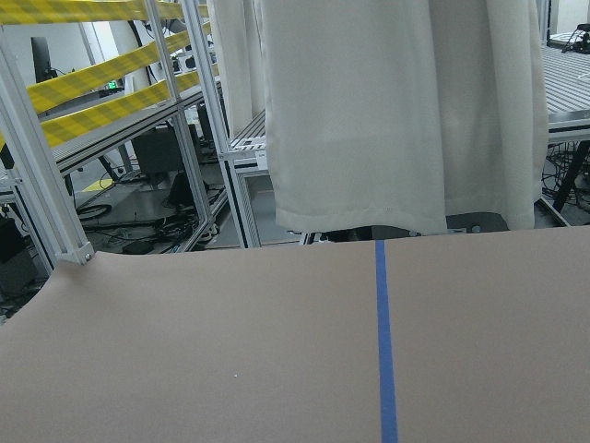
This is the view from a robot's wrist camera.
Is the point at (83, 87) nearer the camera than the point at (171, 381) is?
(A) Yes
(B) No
(B)
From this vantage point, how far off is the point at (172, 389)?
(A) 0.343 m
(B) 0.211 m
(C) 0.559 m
(A)
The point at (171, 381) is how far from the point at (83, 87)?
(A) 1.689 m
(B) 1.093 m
(A)
